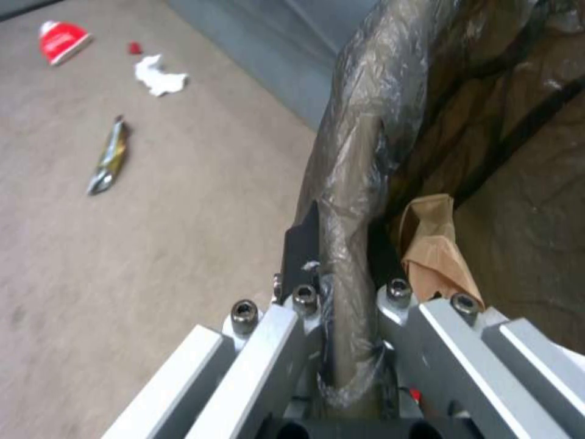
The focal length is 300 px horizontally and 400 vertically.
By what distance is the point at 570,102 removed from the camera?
0.187 meters

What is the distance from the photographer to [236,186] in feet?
2.321

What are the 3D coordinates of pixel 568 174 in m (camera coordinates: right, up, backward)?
(0.182, 0.025, -0.197)

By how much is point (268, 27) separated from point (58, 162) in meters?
0.608

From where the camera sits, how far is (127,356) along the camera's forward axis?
0.509m

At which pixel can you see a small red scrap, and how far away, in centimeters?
(135,47), 106.9 centimeters

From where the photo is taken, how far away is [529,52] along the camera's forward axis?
0.172m

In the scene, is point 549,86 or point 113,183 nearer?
point 549,86

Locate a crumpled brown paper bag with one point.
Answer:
(434,244)

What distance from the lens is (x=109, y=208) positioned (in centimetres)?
68.5

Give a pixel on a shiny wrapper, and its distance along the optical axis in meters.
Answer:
(111, 157), 0.744 meters

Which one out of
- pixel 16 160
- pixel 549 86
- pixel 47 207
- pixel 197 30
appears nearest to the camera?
pixel 549 86

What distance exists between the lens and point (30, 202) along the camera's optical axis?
2.307 feet

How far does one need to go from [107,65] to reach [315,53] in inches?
31.33

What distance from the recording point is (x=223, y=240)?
628 mm

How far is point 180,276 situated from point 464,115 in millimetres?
529

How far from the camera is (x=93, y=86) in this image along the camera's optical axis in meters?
0.958

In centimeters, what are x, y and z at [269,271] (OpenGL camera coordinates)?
(-4.7, -7.1, -58.6)

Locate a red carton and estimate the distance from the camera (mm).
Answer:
[61, 39], 1045 mm

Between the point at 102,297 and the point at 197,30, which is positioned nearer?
the point at 102,297

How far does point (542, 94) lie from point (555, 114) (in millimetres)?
16
